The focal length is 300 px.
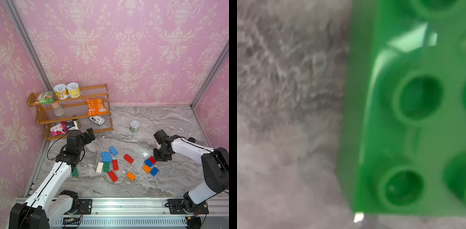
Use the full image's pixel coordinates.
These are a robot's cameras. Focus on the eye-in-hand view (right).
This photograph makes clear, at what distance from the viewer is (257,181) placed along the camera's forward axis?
80 millimetres

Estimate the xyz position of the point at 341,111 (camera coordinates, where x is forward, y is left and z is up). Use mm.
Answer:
(81, 3, 0)

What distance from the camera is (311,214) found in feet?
0.281

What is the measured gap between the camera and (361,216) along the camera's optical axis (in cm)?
8.9

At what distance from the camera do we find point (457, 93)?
6.5 cm

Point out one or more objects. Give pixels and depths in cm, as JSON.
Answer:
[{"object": "green brick", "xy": [458, 69], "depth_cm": 6.5}]

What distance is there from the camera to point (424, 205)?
6.8 centimetres

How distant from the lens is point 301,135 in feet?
0.263

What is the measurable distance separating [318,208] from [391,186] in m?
0.027

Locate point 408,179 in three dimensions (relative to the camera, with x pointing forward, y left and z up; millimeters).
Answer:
(66, -11, -12)

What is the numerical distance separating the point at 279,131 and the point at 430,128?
0.113 ft

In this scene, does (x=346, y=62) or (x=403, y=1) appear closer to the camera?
(x=403, y=1)

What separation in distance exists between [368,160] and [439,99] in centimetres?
1.5

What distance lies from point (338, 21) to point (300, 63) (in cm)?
1.2

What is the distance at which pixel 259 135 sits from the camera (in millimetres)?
77

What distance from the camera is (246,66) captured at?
0.240 feet
